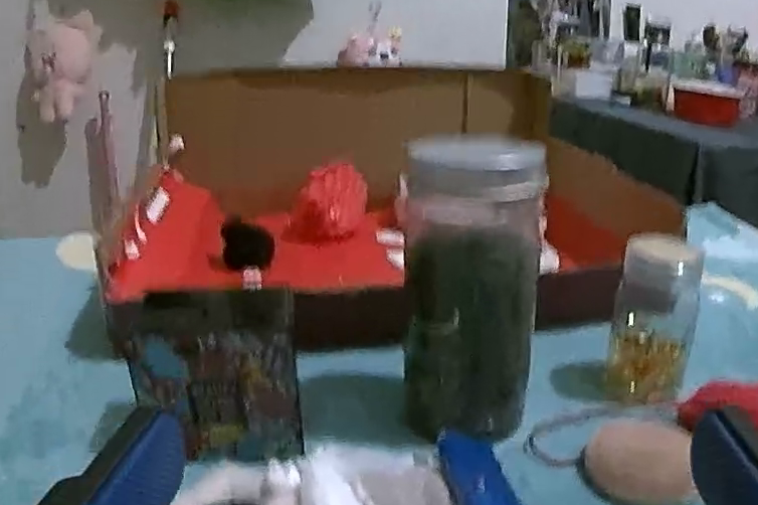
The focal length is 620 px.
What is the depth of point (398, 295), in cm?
32.5
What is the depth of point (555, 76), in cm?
151.1
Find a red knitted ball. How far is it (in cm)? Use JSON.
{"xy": [331, 205], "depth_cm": 48.0}
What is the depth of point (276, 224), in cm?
52.9
